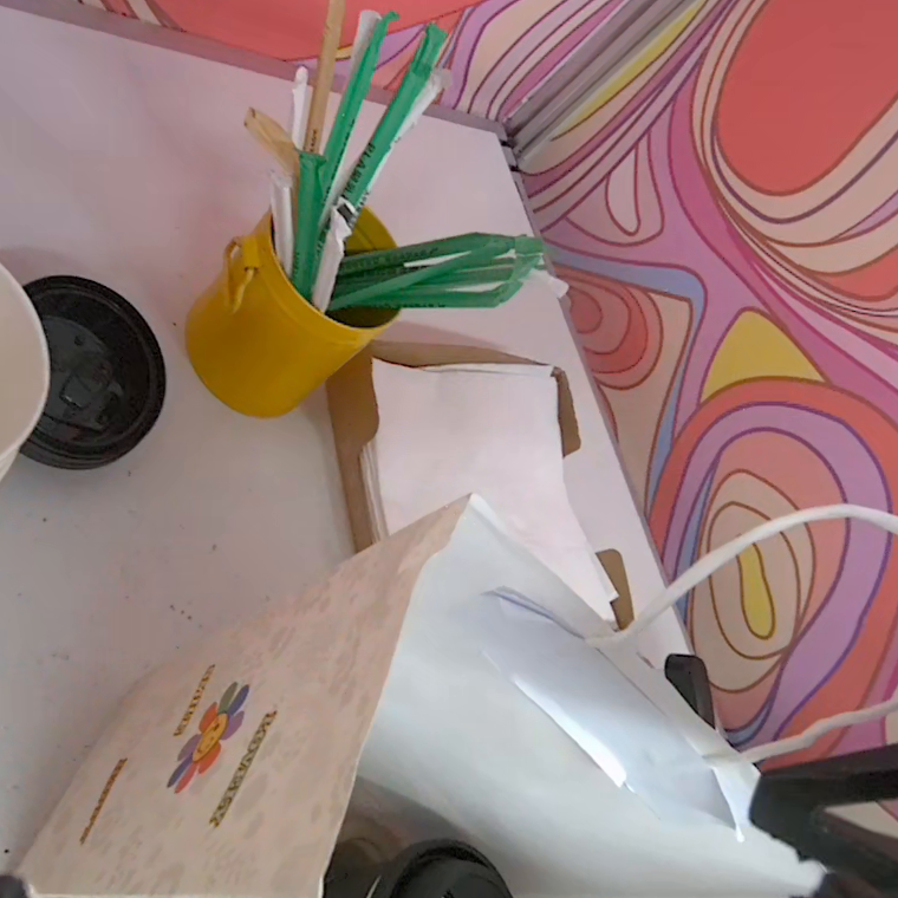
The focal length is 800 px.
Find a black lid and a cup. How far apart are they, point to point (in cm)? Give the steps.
Black lid: pixel (108, 371), depth ≈ 43.7 cm
Cup: pixel (265, 346), depth ≈ 46.5 cm
Gap across the image ≈ 8.3 cm
Depth gap = 46.5 - 43.7 = 2.8 cm
Distance = √(gap across the image² + depth gap²) = √(8.3² + 2.8²) = 8.8 cm
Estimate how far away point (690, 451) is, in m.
0.804
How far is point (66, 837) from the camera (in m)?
0.314
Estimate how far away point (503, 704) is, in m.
0.308
